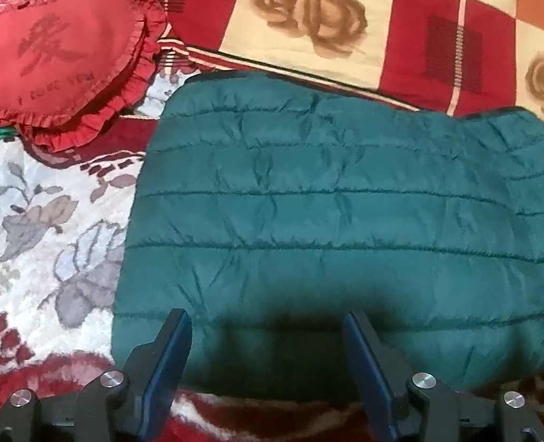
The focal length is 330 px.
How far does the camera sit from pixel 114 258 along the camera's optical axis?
277 mm

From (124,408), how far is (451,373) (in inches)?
6.74

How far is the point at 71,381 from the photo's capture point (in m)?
0.196

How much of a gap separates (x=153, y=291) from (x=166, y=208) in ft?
0.192

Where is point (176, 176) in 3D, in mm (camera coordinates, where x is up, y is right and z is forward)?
(32, -68, 225)

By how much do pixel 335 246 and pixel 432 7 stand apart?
1.819 feet

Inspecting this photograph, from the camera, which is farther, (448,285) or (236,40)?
(236,40)

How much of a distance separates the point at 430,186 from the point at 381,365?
152 millimetres

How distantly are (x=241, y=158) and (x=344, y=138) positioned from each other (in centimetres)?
7.6

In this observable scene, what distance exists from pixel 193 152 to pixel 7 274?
0.885 feet

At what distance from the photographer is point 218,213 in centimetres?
20.2

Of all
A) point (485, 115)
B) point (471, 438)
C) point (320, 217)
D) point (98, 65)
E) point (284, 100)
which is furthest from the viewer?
point (98, 65)

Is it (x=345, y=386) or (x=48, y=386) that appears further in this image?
(x=48, y=386)

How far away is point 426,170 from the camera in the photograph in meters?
0.206

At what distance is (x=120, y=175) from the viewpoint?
414 mm

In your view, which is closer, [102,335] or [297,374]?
[297,374]

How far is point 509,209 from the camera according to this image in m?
0.203

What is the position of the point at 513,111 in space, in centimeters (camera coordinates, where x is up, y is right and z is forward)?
(12.8, 27.1, 27.8)

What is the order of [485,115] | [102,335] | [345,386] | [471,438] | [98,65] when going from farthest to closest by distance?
[98,65]
[485,115]
[102,335]
[345,386]
[471,438]

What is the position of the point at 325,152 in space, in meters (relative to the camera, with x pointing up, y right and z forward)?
(0.047, 0.036, 0.219)

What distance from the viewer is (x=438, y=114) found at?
0.920ft

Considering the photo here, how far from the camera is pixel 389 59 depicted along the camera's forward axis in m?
0.481

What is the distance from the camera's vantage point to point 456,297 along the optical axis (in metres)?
0.161
